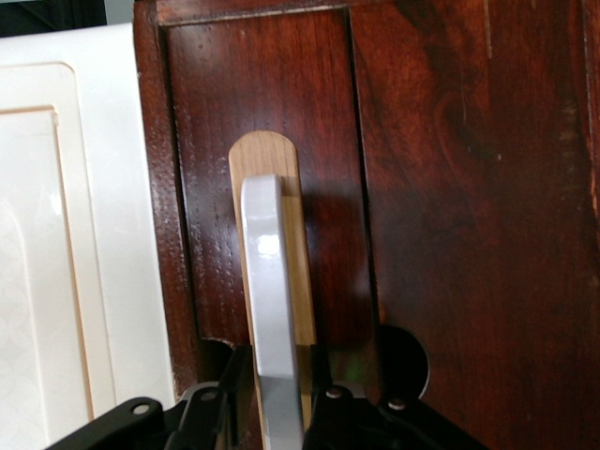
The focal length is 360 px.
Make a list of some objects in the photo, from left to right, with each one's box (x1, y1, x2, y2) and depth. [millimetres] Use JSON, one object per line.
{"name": "white panel door", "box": [0, 25, 174, 450], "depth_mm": 170}
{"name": "dark brown wooden cabinet", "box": [135, 0, 600, 449], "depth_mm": 157}

